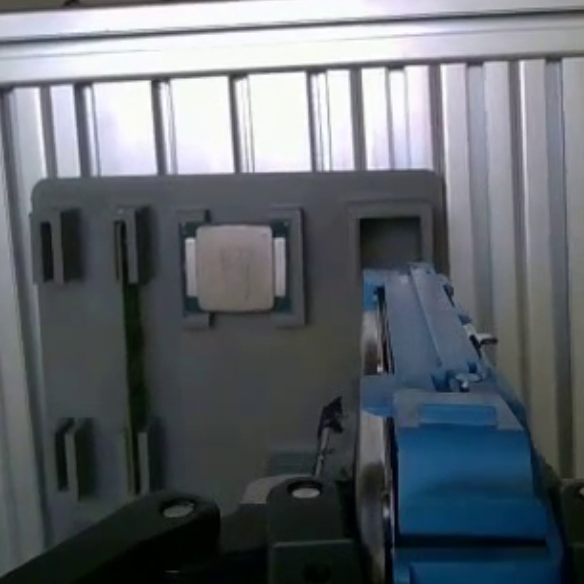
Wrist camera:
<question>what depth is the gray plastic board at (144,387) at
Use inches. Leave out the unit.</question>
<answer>15.2</answer>
